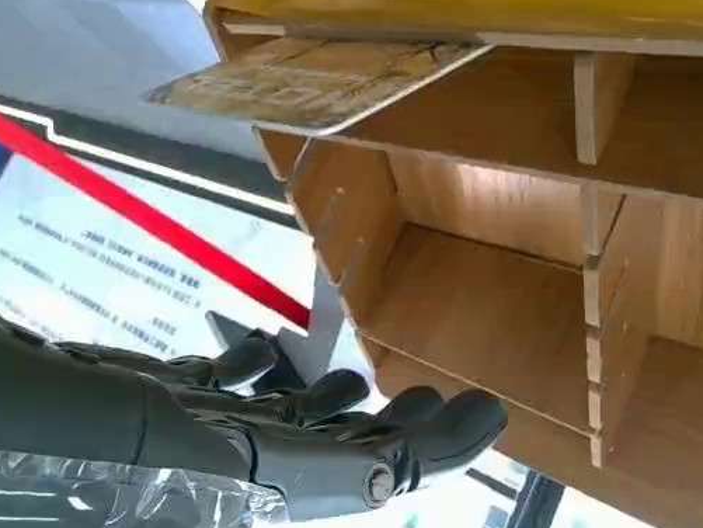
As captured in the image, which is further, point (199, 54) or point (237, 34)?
point (199, 54)

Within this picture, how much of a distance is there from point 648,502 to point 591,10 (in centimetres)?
16.4

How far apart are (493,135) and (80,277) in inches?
167.67

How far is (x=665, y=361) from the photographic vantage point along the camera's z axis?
0.209 metres

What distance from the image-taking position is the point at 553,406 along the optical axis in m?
0.198

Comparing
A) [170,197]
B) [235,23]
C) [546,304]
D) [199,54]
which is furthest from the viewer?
[170,197]

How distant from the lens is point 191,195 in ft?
12.660

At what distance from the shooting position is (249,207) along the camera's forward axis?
3599 millimetres

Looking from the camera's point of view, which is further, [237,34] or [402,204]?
[402,204]

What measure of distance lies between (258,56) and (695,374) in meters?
0.174

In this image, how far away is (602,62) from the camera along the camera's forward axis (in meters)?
0.107

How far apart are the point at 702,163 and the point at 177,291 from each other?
3.608m

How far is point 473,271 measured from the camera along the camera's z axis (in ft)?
0.757

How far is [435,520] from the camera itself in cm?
343.0

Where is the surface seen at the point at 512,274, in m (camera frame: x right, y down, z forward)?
(0.059, 0.004, 0.223)

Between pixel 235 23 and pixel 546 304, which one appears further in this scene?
pixel 546 304

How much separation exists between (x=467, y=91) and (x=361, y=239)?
9.9 cm

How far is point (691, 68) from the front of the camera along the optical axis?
0.393 ft

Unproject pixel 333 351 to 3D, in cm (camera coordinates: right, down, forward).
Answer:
(-3.8, 17.9, 125.1)

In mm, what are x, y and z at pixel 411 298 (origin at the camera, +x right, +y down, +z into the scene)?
(23, 13, 238)

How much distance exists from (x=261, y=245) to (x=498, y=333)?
10.683 feet

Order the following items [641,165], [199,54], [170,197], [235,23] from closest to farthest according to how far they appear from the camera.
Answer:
[641,165] < [235,23] < [199,54] < [170,197]

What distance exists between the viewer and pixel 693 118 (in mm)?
115
